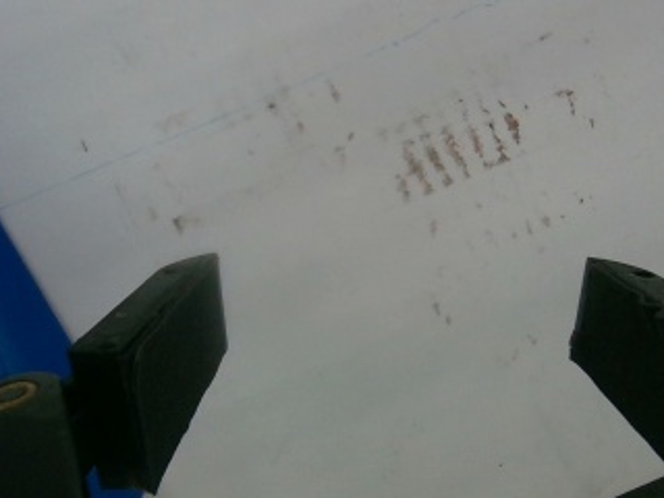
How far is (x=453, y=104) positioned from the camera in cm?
23.0

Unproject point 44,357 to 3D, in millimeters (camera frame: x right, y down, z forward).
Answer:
(-135, 51, 216)

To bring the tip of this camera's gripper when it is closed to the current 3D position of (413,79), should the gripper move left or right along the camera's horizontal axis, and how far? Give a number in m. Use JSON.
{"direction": "right", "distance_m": 0.027}

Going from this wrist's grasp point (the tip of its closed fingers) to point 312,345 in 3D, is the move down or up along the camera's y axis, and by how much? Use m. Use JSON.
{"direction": "down", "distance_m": 0.045}

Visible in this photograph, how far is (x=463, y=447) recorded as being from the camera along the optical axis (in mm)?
262

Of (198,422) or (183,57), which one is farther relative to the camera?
(198,422)

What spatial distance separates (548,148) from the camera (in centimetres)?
23.5

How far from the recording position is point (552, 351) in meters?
0.25

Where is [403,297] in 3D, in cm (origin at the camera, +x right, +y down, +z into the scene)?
(3.9, 2.7, 24.6)

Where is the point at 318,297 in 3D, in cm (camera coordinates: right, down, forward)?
(-0.7, 2.6, 24.4)

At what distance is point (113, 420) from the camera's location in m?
0.07

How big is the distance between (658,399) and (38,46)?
10.68 inches

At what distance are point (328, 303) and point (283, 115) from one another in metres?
0.10

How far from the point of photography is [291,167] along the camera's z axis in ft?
0.76

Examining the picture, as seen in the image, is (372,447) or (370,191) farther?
(372,447)

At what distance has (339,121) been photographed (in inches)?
9.02

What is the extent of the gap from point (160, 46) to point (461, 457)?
277 millimetres

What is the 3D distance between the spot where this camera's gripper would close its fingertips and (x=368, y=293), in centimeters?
13.3

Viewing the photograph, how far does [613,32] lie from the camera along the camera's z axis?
0.23 m

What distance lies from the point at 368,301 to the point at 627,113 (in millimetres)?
173

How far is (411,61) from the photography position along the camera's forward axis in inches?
8.88

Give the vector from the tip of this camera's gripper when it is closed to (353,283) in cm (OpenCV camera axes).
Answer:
(-0.3, 1.1, 13.0)

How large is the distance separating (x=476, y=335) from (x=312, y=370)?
9.4 cm

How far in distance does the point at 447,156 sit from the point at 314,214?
0.08m

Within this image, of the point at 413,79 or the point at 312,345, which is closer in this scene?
the point at 413,79
